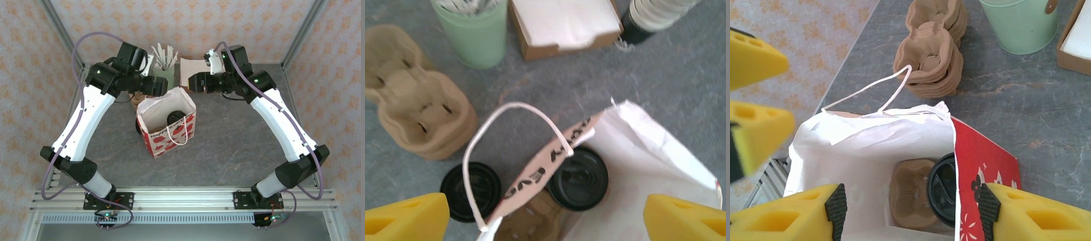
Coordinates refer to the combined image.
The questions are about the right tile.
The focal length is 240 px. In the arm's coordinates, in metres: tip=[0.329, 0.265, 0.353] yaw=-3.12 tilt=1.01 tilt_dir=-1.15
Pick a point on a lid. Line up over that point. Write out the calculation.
Lid: pixel (943, 190)
Going straight down, the gripper lands at: (1032, 209)
Gap right in the image ~ -0.084 m
Gap up in the image ~ 0.021 m
Image right, in the arm's axes = (cos(yaw), sin(yaw)) = (cos(-3.12), sin(-3.12)) = (-1.000, -0.022)
Image up, in the arm's axes = (-sin(yaw), cos(yaw)) = (0.022, -1.000)
Move = gap right * image right + gap up * image up = -0.084 * (-1.000, -0.022) + 0.021 * (0.022, -1.000) = (0.084, -0.019) m
Target = tip + move = (0.329, 0.265) + (0.084, -0.019) = (0.413, 0.246) m
Distance to move = sqrt(0.084**2 + (-0.019)**2) = 0.086 m
Lined up already (within 0.02 m)? 0.086 >= 0.02, so no
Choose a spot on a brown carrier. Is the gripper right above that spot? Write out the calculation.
Brown carrier: pixel (911, 194)
Going straight down, the gripper lands at: (1032, 209)
Gap right in the image ~ -0.184 m
Gap up in the image ~ 0.026 m
Image right, in the arm's axes = (cos(yaw), sin(yaw)) = (cos(-3.12), sin(-3.12)) = (-1.000, -0.022)
Image up, in the arm's axes = (-sin(yaw), cos(yaw)) = (0.022, -1.000)
Move = gap right * image right + gap up * image up = -0.184 * (-1.000, -0.022) + 0.026 * (0.022, -1.000) = (0.185, -0.022) m
Target = tip + move = (0.329, 0.265) + (0.185, -0.022) = (0.514, 0.243) m
Distance to move = sqrt(0.185**2 + (-0.022)**2) = 0.186 m
Lined up (within 0.02 m)? 0.186 >= 0.02, so no
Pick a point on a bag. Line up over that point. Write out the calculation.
Bag: pixel (865, 154)
Going straight down, the gripper lands at: (1032, 209)
Gap right in the image ~ -0.192 m
Gap up in the image ~ 0.074 m
Image right, in the arm's axes = (cos(yaw), sin(yaw)) = (cos(-3.12), sin(-3.12)) = (-1.000, -0.022)
Image up, in the arm's axes = (-sin(yaw), cos(yaw)) = (0.022, -1.000)
Move = gap right * image right + gap up * image up = -0.192 * (-1.000, -0.022) + 0.074 * (0.022, -1.000) = (0.194, -0.070) m
Target = tip + move = (0.329, 0.265) + (0.194, -0.070) = (0.523, 0.195) m
Distance to move = sqrt(0.194**2 + (-0.070)**2) = 0.206 m
Lined up already (within 0.02 m)? 0.206 >= 0.02, so no
